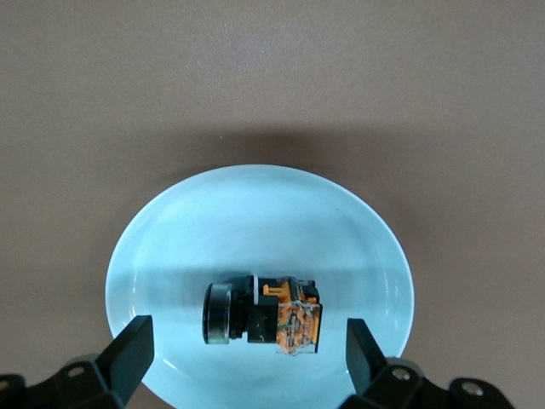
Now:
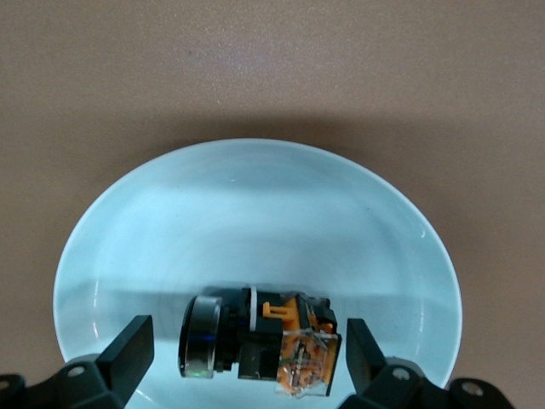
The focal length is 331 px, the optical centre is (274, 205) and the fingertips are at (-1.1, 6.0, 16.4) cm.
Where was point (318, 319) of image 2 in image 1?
[305, 294]
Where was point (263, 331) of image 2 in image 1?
[264, 304]
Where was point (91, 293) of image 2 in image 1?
[131, 283]
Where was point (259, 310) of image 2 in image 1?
[260, 290]
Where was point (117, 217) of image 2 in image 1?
[150, 226]
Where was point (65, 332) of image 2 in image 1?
[114, 312]
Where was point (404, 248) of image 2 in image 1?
[368, 237]
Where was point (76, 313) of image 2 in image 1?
[121, 298]
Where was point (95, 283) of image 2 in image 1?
[134, 276]
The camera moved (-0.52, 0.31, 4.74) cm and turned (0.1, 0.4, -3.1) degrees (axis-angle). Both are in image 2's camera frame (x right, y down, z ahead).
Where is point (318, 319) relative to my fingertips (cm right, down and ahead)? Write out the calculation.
In image 1: (305, 294)
Lens distortion: small
Corrected for the turn = (305, 294) rotated by (-0.1, -0.4, 3.1) degrees = (298, 296)
Shift in y = 296 − 319 = -23 px
Pixels from centre = 296 − 205 = 91 px
Depth = (focal length × move down − pixels from centre × move ahead) ÷ shift = (331 × 0.31 − 91 × 4.74) ÷ (-23) = (102.61 − 431.34) ÷ (-23) = -328.73 ÷ (-23) = 14.3 cm
Right of the camera = (x − centre x) × depth ÷ focal length = (318 − 274) × 14.3 ÷ 331 = 1.9 cm
Down from the camera = (y − centre y) × depth ÷ focal length = (319 − 205) × 14.3 ÷ 331 = 4.9 cm
From the fingertips = (right, down, depth) − fingertips = (1.9, 4.9, 14.3) − (-1.1, 6.0, 16.4) = (3.0, -1.1, -2.1) cm
Between the fingers? maybe
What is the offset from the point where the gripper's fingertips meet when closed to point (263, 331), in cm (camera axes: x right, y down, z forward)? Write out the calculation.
In image 1: (264, 304)
Lens distortion: small
Corrected for the turn = (264, 304) rotated by (-0.1, -0.4, 3.1) degrees = (256, 304)
Shift in y = 304 − 331 = -27 px
Pixels from centre = 304 − 205 = 99 px
Depth = (focal length × move down − pixels from centre × move ahead) ÷ shift = (331 × 0.31 − 99 × 4.74) ÷ (-27) = (102.61 − 469.26) ÷ (-27) = -366.65 ÷ (-27) = 13.6 cm
Right of the camera = (x − centre x) × depth ÷ focal length = (263 − 274) × 13.6 ÷ 331 = -0.5 cm
Down from the camera = (y − centre y) × depth ÷ focal length = (331 − 205) × 13.6 ÷ 331 = 5.2 cm
From the fingertips = (right, down, depth) − fingertips = (-0.5, 5.2, 13.6) − (-1.1, 6.0, 16.4) = (0.6, -0.8, -2.8) cm
Between the fingers? maybe
